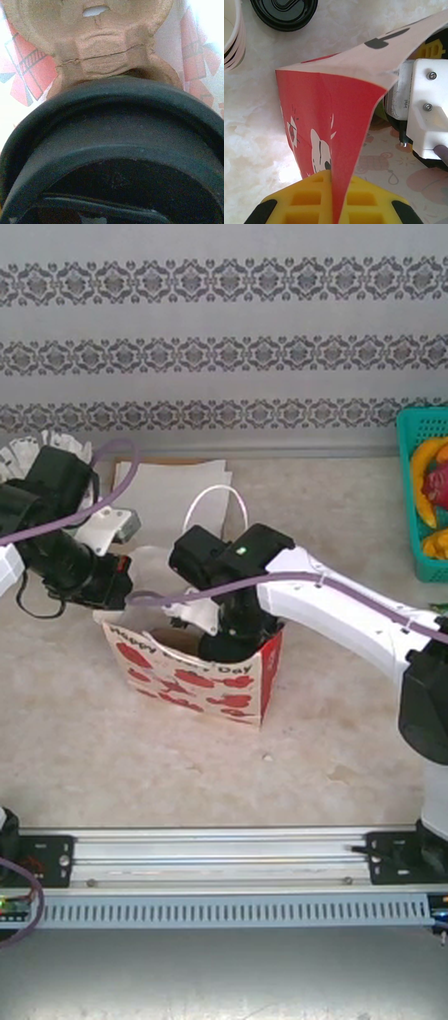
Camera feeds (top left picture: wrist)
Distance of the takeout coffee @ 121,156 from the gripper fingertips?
Around 4.7 cm to the takeout coffee @ 121,156.
